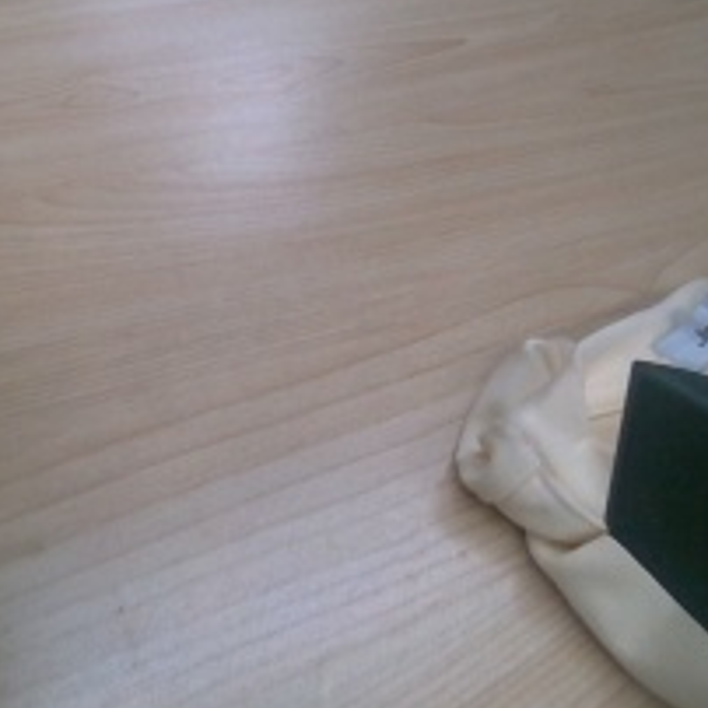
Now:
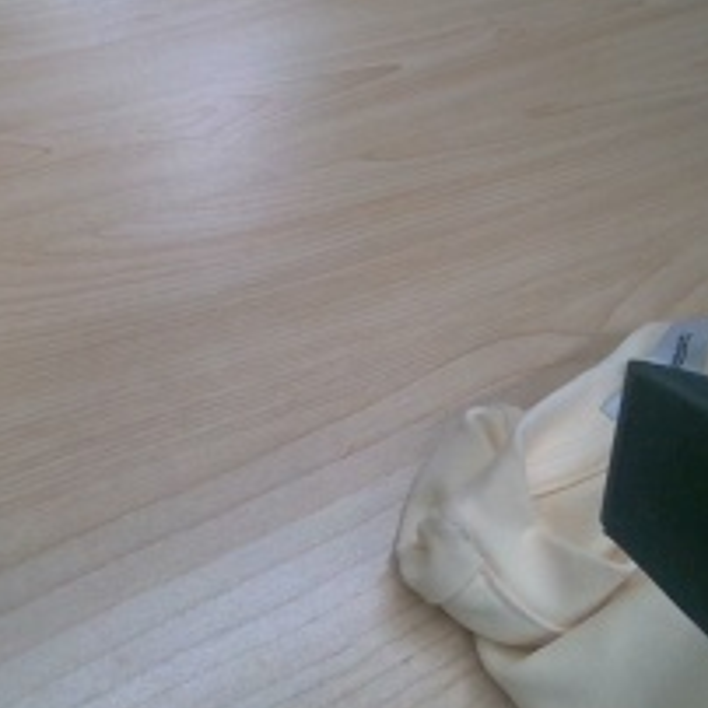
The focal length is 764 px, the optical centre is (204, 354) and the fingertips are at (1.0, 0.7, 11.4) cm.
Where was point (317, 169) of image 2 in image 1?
[385, 127]
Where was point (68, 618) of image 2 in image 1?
[157, 493]
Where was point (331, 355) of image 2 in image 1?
[398, 290]
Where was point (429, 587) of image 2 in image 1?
[487, 487]
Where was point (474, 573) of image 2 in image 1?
[531, 473]
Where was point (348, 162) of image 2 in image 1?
[415, 123]
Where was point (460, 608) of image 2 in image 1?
[516, 506]
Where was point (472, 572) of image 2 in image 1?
[529, 473]
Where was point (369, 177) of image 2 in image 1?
[434, 137]
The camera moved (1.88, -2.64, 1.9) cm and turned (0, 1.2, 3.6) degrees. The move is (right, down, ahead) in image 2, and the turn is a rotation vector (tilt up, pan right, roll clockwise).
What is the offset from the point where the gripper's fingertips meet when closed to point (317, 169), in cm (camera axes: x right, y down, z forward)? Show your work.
Same point in image 1: (385, 127)
Lens distortion: small
Without the rotation = (385, 127) rotated by (0, -1.2, -3.6) degrees = (354, 118)
Disparity in y = 118 − 169 = -51 px
Pixels from centre = 118 − 354 = -236 px
Depth = (focal length × move down − pixels from centre × move ahead) / disparity = (764 × (-2.64) − (-236) × 1.9) / (-51) = (-2016.96 − (-448.4)) / (-51) = -1568.56 / (-51) = 30.8 cm
Right of the camera = (x − centre x) × depth / focal length = (317 − 204) × 30.8 / 764 = 4.6 cm
Down from the camera = (y − centre y) × depth / focal length = (169 − 354) × 30.8 / 764 = -7.5 cm
Offset = (right, down, depth) − fingertips = (4.6, -7.5, 30.8) − (1.0, 0.7, 11.4) = (3.6, -8.2, 19.4) cm
Between the fingers? no
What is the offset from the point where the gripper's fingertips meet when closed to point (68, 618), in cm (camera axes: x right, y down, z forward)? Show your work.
Same point in image 1: (157, 493)
Lens distortion: small
Without the rotation = (157, 493) rotated by (0, -1.2, -3.6) degrees = (150, 496)
Disparity in y = 496 − 618 = -122 px
Pixels from centre = 496 − 354 = 142 px
Depth = (focal length × move down − pixels from centre × move ahead) / disparity = (764 × (-2.64) − 142 × 1.9) / (-122) = (-2016.96 − 269.8) / (-122) = -2286.76 / (-122) = 18.7 cm
Right of the camera = (x − centre x) × depth / focal length = (68 − 204) × 18.7 / 764 = -3.3 cm
Down from the camera = (y − centre y) × depth / focal length = (618 − 354) × 18.7 / 764 = 6.5 cm
Offset = (right, down, depth) − fingertips = (-3.3, 6.5, 18.7) − (1.0, 0.7, 11.4) = (-4.3, 5.8, 7.3) cm
Between the fingers? no
